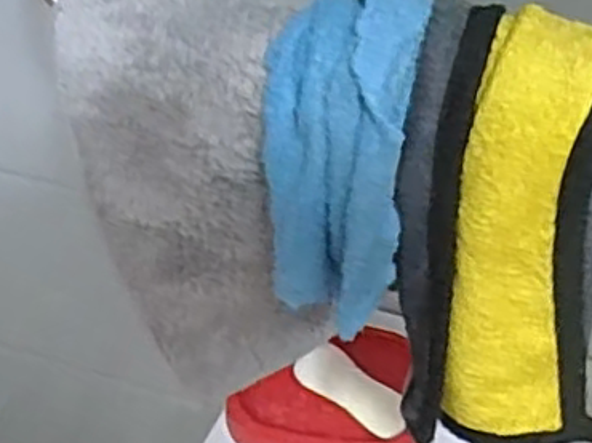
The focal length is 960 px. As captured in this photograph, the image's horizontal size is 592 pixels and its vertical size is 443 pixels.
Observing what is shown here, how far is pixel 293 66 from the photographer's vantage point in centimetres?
29.9

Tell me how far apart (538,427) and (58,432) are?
133.8cm

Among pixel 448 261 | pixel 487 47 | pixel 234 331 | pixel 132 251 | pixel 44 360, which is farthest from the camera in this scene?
pixel 44 360

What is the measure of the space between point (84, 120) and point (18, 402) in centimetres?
126.8

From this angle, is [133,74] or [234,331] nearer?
[133,74]

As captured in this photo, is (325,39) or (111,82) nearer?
(325,39)

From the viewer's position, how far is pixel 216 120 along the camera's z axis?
1.085ft

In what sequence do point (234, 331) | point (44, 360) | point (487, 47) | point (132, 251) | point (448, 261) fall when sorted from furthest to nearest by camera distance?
point (44, 360) > point (234, 331) > point (132, 251) > point (448, 261) > point (487, 47)

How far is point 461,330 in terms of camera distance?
1.047ft

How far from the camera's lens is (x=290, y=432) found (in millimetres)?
620

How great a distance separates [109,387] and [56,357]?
0.362 ft

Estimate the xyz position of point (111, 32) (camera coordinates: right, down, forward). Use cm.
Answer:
(-6.1, -6.2, 32.5)

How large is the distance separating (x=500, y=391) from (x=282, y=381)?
321mm

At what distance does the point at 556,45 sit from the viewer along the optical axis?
0.880 feet

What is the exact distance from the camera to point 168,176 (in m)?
0.347

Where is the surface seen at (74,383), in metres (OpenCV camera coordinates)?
(-0.357, 0.261, 1.573)

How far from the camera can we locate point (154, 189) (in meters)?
0.349

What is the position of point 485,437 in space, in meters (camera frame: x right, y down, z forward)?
(0.070, 0.080, 0.352)

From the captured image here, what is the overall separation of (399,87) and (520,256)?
0.216ft

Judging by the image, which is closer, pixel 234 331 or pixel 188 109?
pixel 188 109

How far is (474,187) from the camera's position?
0.287 meters

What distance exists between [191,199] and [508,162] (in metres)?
0.125

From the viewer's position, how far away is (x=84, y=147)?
34.2 centimetres
